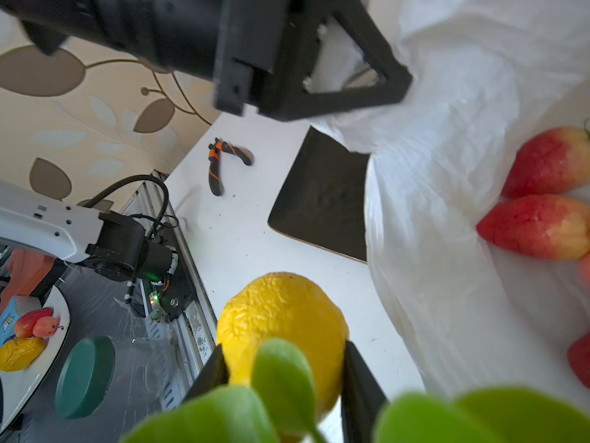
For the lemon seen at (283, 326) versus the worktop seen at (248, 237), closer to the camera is the lemon.
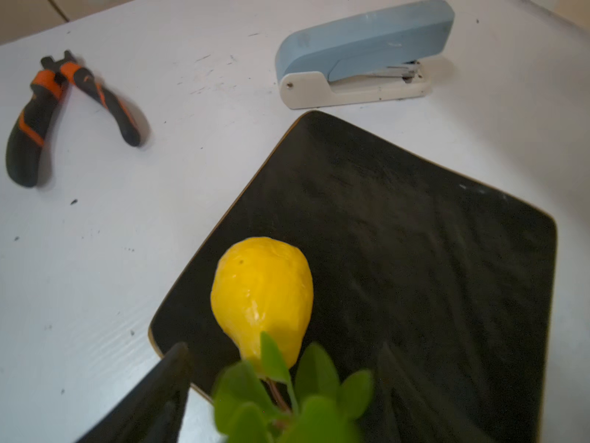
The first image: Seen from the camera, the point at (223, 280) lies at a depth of four hundred millimetres.
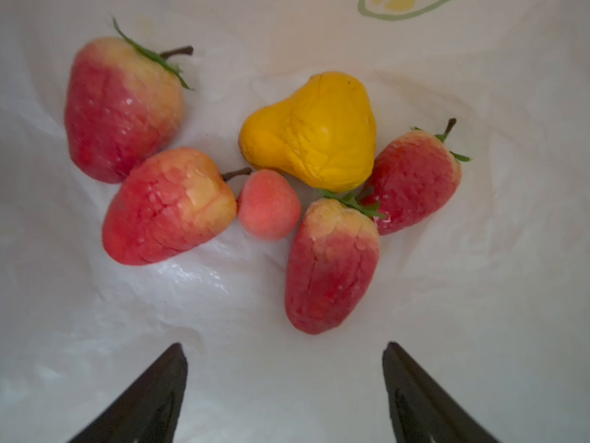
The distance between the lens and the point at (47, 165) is one hundred forty millimetres.
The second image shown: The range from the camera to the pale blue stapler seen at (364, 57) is two hundred nine millimetres.
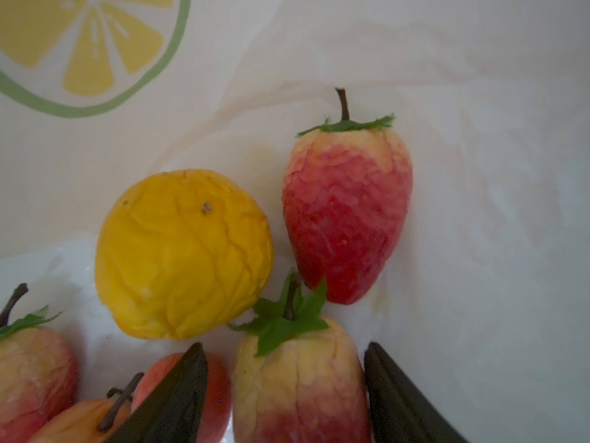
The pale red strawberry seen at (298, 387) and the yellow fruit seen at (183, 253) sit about fifty-three millimetres from each other.
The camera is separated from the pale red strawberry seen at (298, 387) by seventy-seven millimetres.
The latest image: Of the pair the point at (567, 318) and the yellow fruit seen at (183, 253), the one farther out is the point at (567, 318).
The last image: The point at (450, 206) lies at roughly one hundred twenty-seven millimetres from the camera.
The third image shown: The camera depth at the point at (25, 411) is one hundred twenty-five millimetres.
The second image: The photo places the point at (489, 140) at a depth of two hundred thirty-seven millimetres.
